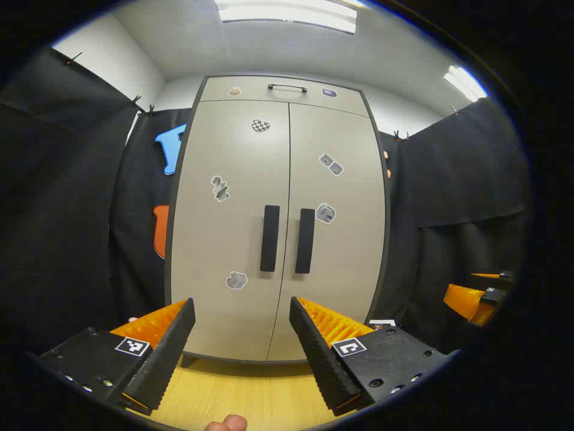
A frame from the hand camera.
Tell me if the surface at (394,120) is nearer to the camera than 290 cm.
yep
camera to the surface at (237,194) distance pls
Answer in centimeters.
That's 37.5 cm.
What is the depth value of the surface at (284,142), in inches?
Estimated at 16.0 in.
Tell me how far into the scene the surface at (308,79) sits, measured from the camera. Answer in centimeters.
45.8 cm from the camera.
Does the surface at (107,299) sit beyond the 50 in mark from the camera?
nope
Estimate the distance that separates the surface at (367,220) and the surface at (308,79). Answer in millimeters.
Around 502 mm, point to point.
